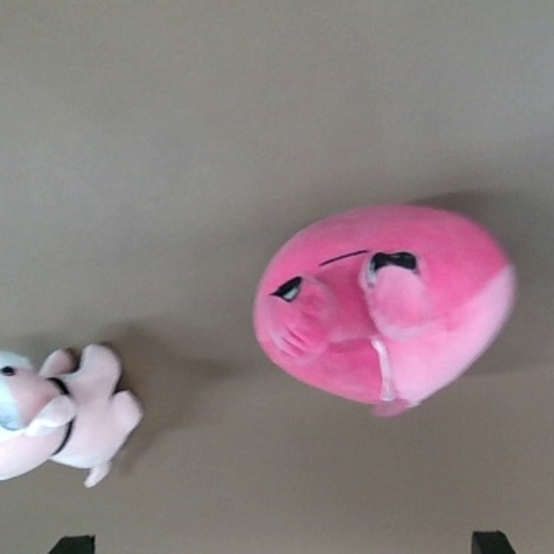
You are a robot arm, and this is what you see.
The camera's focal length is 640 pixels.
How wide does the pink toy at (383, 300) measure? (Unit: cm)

16.2 cm or so.

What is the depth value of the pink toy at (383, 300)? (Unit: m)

0.356 m, roughly.

